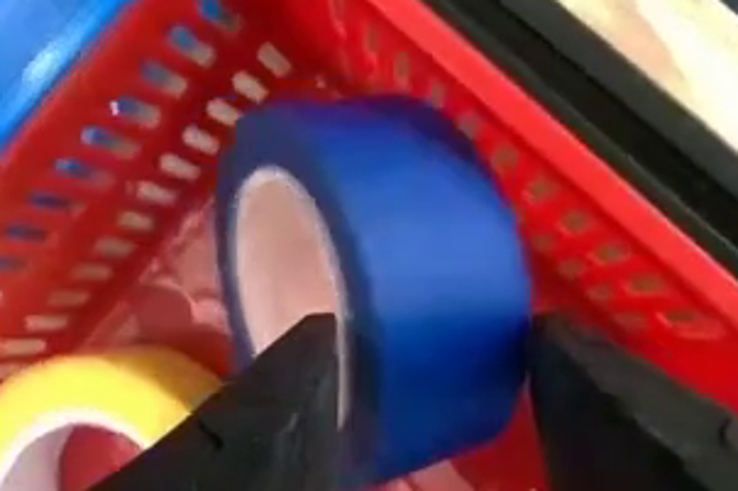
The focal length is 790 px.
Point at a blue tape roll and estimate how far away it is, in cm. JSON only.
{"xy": [367, 223], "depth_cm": 10.1}
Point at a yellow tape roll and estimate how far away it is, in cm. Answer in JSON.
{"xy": [128, 392], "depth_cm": 14.2}
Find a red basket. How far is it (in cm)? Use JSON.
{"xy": [64, 265], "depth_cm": 14.9}
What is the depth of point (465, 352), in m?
0.103
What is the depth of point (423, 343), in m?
0.100
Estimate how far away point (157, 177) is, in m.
0.153
